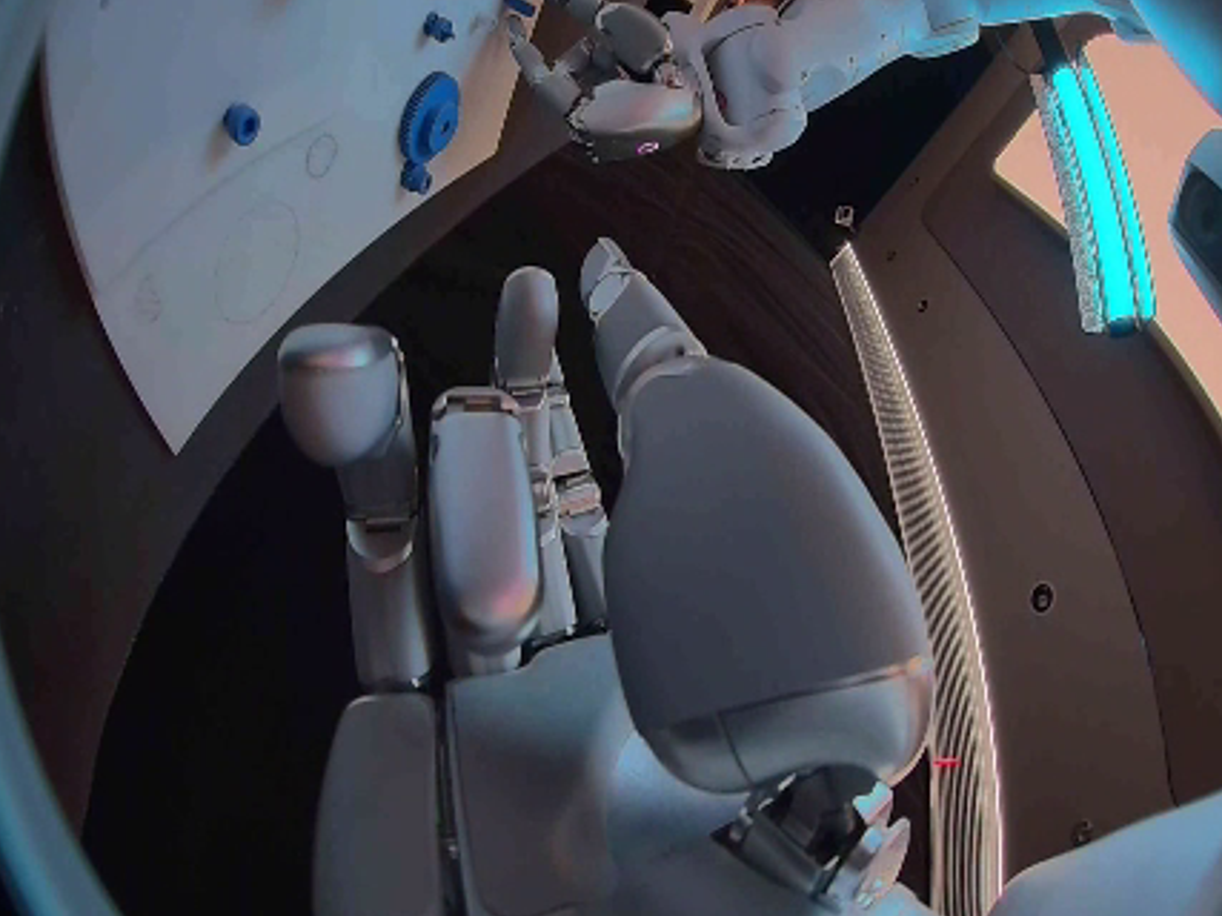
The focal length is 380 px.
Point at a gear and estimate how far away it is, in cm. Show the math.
Position in the image: (433, 115)
Edge pixels: (408, 162), (451, 77)
Span in the image = √((451 - 408)² + (162 - 77)²) = 95 px
Actual span ≈ 6.1 cm
Distance = focal length × actual span / span in the image = 380 × 6.1 / 95 = 24.4 cm
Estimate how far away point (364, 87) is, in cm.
16.6
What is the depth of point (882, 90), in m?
2.231
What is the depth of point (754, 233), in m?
2.023
